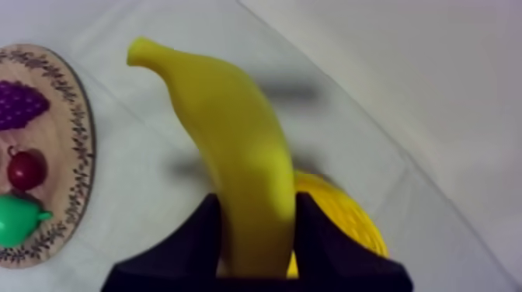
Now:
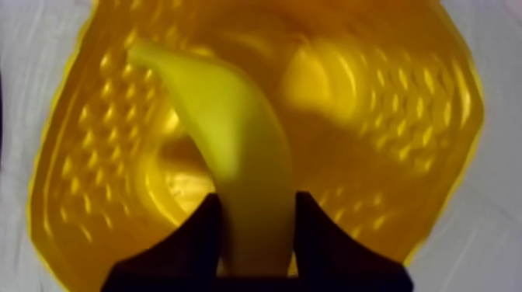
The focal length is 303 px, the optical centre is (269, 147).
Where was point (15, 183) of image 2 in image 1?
[92, 247]
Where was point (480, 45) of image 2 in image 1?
[414, 216]
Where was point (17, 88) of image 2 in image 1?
[114, 186]
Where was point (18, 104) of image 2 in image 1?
[112, 197]
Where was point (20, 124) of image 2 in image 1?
[111, 211]
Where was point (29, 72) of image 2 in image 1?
[127, 180]
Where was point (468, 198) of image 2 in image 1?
out of view
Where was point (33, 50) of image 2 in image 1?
[134, 166]
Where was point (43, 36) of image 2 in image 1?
[144, 159]
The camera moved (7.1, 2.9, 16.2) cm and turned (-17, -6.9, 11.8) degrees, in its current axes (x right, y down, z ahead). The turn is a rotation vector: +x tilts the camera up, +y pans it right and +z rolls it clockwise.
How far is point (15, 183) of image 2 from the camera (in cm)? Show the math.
Match in image 1: (92, 247)
Lens distortion: too large to triangulate
Depth by eye ≈ 19.8 cm
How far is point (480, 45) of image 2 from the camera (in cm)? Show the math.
Match in image 1: (414, 216)
Lens distortion: too large to triangulate
Depth by eye ≈ 21.9 cm
